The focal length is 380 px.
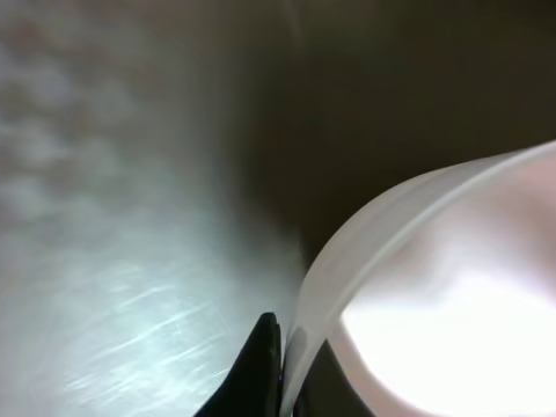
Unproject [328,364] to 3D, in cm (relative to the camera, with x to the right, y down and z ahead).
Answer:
(0.9, 2.9, 7.0)

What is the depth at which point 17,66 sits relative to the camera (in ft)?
0.357

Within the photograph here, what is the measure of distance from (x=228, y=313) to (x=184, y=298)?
0.052 feet

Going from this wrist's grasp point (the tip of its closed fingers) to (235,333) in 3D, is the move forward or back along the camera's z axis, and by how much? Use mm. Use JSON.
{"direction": "forward", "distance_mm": 36}

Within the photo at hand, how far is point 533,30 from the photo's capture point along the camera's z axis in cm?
11.3

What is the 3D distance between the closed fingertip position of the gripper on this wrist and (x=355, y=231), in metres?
0.041

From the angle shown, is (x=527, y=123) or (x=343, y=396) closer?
(x=343, y=396)

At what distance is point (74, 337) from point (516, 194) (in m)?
0.148

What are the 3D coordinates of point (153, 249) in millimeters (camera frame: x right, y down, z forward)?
(-40, 13, 123)

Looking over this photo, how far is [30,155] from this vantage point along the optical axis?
4.51 inches

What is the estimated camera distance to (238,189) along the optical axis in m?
0.120

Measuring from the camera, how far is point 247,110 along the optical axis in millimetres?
114

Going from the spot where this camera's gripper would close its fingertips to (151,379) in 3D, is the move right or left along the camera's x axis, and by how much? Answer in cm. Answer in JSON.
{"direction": "left", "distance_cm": 4.6}

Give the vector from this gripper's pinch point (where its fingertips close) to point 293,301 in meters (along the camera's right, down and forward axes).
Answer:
(0.004, -0.002, 0.034)

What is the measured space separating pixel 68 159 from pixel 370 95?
0.094m

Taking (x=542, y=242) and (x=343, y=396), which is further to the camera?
(x=542, y=242)

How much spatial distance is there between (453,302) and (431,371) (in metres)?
0.024

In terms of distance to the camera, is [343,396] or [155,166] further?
[155,166]

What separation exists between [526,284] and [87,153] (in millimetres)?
142

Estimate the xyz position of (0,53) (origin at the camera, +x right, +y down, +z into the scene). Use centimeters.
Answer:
(-8.0, -4.5, 10.8)

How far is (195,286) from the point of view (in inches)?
4.97

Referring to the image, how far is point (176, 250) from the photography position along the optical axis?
0.404 feet

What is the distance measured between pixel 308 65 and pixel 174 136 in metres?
0.046

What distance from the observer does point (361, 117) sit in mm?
116

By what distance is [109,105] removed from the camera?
0.369 ft
